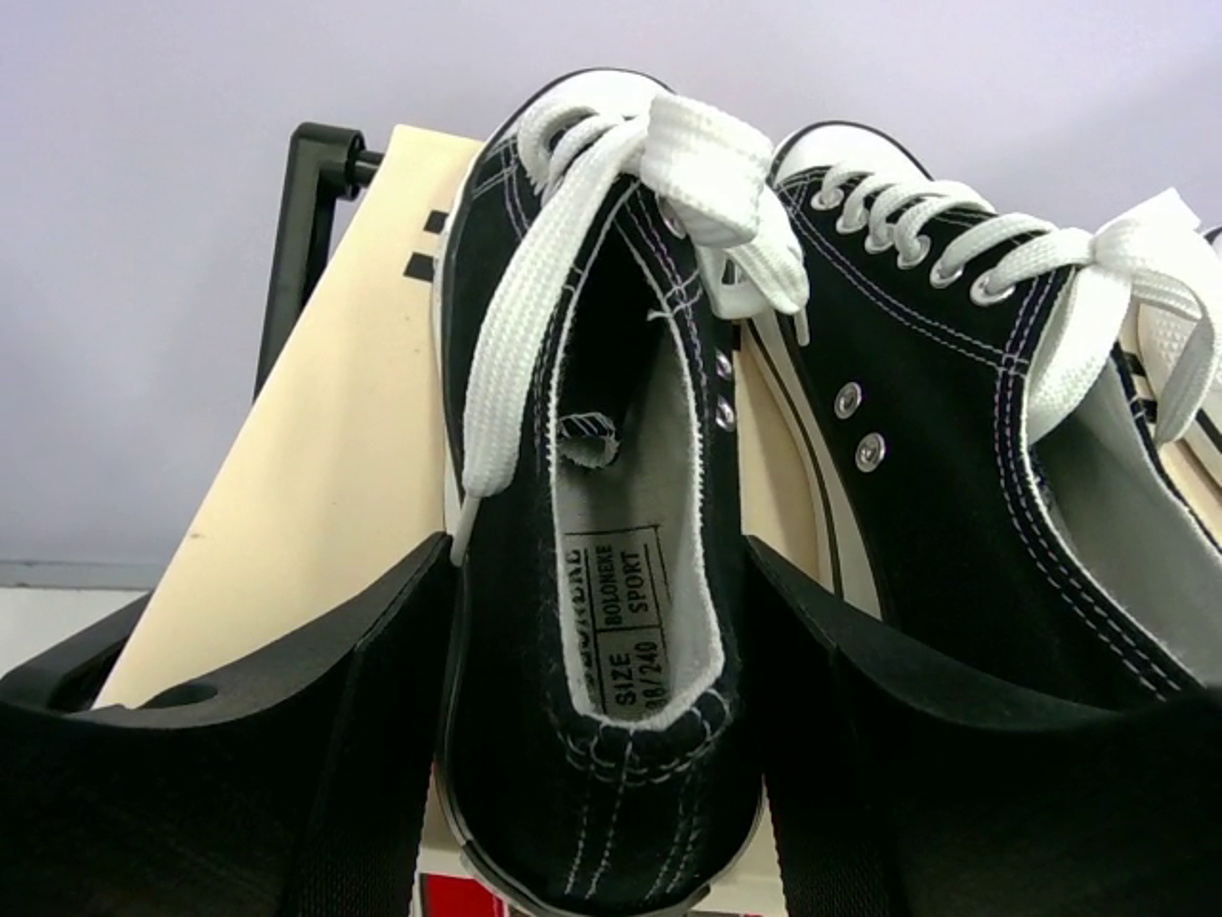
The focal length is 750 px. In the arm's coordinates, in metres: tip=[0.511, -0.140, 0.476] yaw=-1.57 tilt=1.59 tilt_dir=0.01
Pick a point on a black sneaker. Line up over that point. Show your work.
Black sneaker: at (600, 772)
Going straight down, the gripper lands at: (578, 611)
Offset right in the picture ≈ -0.004 m
Offset up in the picture ≈ -0.052 m
Picture right, in the arm's axes = (cos(yaw), sin(yaw)) = (cos(-1.57), sin(-1.57)) = (0.001, -1.000)
Picture up, in the arm's axes = (-sin(yaw), cos(yaw)) = (1.000, 0.001)
Move = offset right · picture right + offset up · picture up = -0.004 · (0.001, -1.000) + (-0.052) · (1.000, 0.001) = (-0.052, 0.004) m
Target = tip + move = (0.511, -0.140) + (-0.052, 0.004) = (0.459, -0.136) m
Length of the move = √((-0.052)² + 0.004²) = 0.052 m
Already lined up (within 0.02 m)? 0.052 ≥ 0.02, so no
